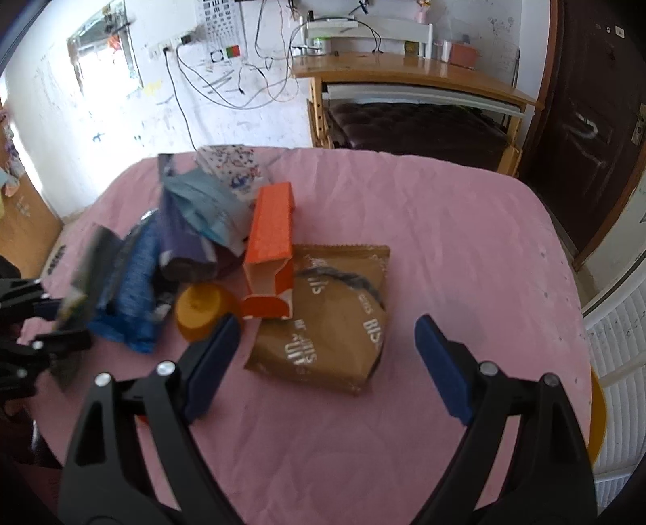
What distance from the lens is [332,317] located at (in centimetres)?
11.5

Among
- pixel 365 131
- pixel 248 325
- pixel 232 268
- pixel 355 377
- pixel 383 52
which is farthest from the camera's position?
pixel 383 52

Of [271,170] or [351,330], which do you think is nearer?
[351,330]

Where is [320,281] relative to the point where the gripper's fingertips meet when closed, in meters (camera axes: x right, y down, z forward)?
(-0.005, -0.023, 0.002)

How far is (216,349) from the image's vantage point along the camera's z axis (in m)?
0.084

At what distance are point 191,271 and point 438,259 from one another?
0.503ft

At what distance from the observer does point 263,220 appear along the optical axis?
0.141 metres

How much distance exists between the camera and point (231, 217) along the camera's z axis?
149 mm

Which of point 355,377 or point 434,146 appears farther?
point 434,146

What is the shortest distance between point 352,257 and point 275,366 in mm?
76

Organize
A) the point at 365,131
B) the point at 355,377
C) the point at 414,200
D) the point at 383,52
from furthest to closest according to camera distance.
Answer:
1. the point at 383,52
2. the point at 365,131
3. the point at 414,200
4. the point at 355,377

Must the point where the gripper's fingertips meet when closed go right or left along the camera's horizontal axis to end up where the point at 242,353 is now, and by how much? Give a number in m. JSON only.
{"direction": "left", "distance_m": 0.048}

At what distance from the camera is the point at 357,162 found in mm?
233

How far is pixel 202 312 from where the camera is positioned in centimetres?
11.8

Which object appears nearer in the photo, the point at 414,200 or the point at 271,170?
the point at 414,200

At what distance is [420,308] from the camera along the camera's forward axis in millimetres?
137

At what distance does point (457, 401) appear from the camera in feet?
0.209

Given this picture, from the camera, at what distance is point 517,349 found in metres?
0.112

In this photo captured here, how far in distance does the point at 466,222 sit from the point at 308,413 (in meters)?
0.176

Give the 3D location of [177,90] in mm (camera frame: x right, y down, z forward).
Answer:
(-916, -1006, 1062)

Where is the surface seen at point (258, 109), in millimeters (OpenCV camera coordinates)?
(-412, -871, 1270)

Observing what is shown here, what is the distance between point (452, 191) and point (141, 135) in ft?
6.329

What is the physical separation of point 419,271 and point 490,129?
4.220 feet

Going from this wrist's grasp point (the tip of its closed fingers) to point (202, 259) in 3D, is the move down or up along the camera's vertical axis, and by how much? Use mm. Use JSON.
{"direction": "up", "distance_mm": 34}

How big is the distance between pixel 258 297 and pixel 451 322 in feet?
0.354

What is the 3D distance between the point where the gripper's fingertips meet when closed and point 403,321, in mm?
42

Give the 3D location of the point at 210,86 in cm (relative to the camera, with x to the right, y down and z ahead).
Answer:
(-69.2, -99.4, 109.9)
